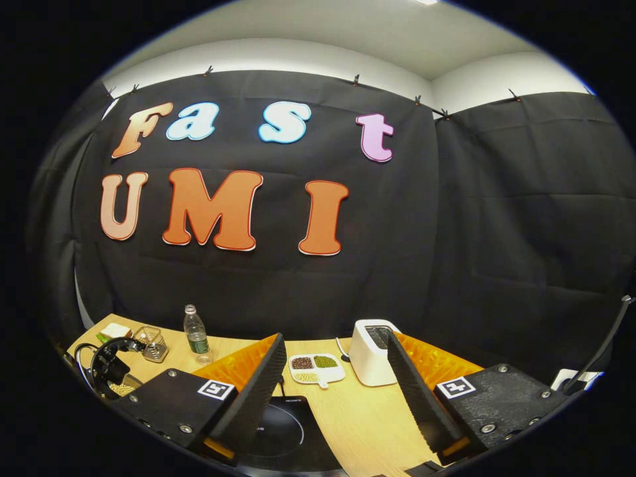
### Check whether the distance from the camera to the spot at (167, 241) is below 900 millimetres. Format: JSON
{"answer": true}

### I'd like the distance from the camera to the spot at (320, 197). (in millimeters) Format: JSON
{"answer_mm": 652}

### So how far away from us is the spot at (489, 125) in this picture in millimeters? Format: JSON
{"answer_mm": 494}

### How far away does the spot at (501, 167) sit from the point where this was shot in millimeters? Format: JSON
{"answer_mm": 502}

